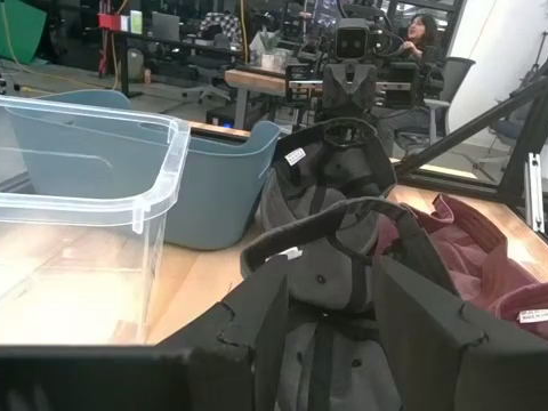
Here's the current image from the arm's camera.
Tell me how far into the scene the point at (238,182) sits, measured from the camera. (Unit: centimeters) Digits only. 38.2
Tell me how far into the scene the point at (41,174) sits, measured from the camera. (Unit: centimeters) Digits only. 37.2
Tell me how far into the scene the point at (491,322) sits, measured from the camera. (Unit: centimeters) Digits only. 6.3
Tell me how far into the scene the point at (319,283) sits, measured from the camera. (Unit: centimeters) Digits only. 30.8
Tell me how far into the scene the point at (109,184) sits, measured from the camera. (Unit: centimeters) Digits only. 37.5
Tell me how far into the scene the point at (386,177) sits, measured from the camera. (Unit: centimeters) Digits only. 54.5
